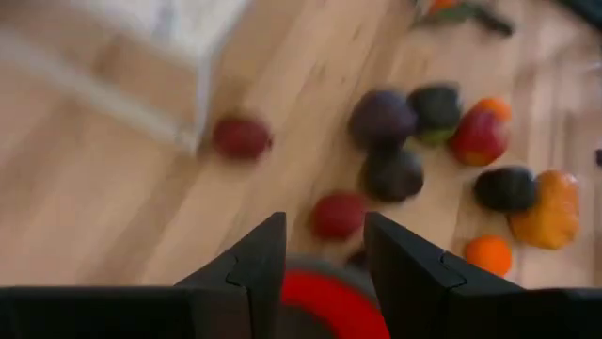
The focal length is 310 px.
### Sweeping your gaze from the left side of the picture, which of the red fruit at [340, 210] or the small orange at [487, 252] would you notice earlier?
the red fruit

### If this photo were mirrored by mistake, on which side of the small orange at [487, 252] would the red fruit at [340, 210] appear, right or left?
right

